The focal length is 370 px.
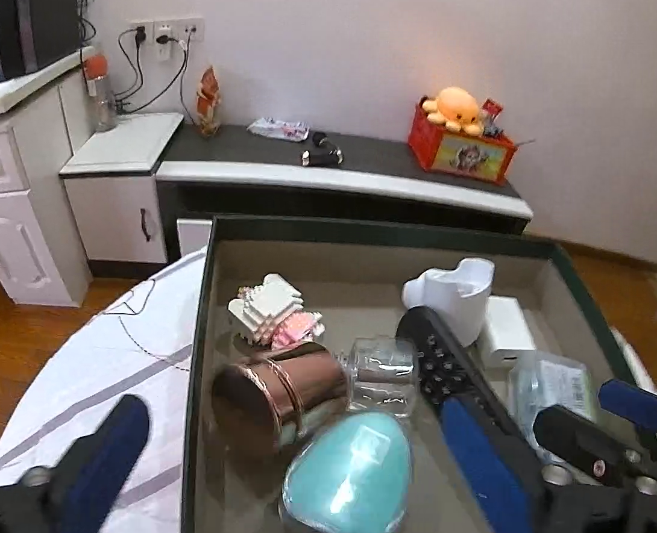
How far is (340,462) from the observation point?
148 mm

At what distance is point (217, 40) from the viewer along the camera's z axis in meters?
0.994

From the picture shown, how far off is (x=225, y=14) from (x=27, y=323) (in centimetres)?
119.7

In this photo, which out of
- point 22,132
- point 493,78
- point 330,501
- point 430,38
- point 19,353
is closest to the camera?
point 330,501

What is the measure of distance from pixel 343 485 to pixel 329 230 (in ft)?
0.513

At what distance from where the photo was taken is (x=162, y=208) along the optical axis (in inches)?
39.35

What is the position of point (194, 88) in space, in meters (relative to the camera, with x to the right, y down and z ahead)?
(-0.436, -0.610, 1.095)

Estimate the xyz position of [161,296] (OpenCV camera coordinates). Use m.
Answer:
(-0.116, 0.020, 0.241)

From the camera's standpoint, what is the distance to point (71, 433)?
0.156m

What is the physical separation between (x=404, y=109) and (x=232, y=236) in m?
1.194

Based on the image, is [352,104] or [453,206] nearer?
[453,206]

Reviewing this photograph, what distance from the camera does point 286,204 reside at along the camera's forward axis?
1036mm

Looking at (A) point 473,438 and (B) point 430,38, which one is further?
(B) point 430,38

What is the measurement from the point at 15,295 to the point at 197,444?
1274 millimetres

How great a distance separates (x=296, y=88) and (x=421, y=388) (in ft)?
3.820

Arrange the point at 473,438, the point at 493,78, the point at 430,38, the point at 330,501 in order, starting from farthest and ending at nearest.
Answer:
the point at 493,78
the point at 430,38
the point at 330,501
the point at 473,438

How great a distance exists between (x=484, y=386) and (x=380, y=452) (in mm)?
67

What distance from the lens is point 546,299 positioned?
28.6cm

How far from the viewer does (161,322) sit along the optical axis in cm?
22.6

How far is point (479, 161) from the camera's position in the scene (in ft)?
3.786

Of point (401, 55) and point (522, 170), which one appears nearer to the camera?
point (401, 55)

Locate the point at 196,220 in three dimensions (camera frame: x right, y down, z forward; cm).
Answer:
(-38.1, -13.7, 102.5)

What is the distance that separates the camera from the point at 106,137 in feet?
3.227
